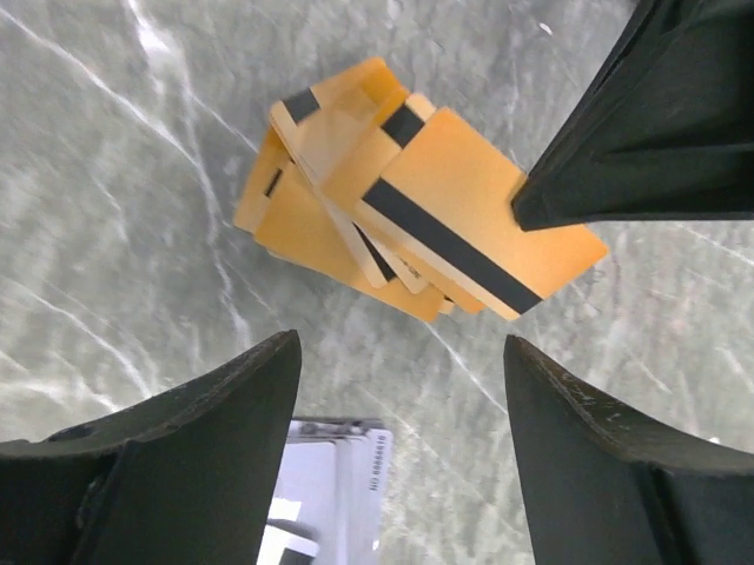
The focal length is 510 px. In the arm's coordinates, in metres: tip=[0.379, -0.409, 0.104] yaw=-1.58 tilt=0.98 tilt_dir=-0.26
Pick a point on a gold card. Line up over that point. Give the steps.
Gold card: at (296, 234)
Going straight down, the gripper lands at: (341, 332)
Offset right in the picture ≈ -0.023 m
Offset up in the picture ≈ 0.040 m
Picture right, in the arm's axes = (cos(yaw), sin(yaw)) = (cos(-1.58), sin(-1.58)) = (-0.009, -1.000)
Picture up, in the arm's axes = (-sin(yaw), cos(yaw)) = (1.000, -0.009)
Move = offset right × picture right + offset up × picture up = -0.023 × (-0.009, -1.000) + 0.040 × (1.000, -0.009) = (0.040, 0.023) m
New position = tip + move = (0.379, -0.409) + (0.040, 0.023) = (0.419, -0.386) m
Distance to move = √(0.040² + 0.023²) = 0.046 m
Lined up already (within 0.02 m)? 0.046 ≥ 0.02, so no
